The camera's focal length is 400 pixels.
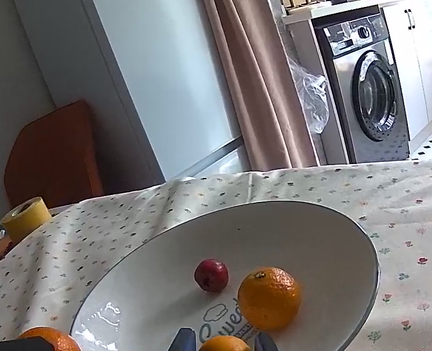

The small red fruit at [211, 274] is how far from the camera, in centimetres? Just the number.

28.2

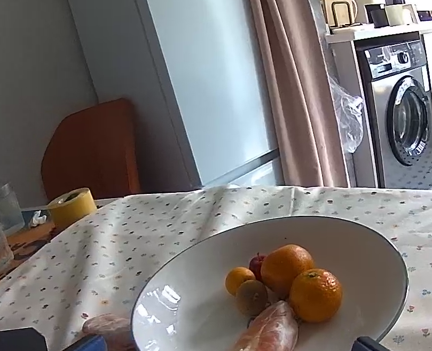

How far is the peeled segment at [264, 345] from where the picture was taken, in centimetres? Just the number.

23.1

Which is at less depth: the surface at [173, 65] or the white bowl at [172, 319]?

white bowl at [172, 319]

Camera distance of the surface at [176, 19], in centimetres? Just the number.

105.2

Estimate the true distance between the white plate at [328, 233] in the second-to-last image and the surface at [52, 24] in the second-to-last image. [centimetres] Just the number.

117.9

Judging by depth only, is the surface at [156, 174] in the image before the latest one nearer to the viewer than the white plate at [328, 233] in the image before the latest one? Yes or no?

no

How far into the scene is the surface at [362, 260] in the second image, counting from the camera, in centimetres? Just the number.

29.3

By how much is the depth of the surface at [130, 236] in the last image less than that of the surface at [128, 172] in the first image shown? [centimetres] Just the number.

66.0

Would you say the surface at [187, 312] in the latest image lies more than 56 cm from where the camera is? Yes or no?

no

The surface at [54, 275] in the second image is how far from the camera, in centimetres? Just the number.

46.9

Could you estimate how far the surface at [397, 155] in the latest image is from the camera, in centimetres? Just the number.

170.5

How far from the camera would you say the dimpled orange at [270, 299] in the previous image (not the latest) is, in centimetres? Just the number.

22.4

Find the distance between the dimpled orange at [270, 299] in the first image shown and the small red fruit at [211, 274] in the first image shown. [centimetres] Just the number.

6.7

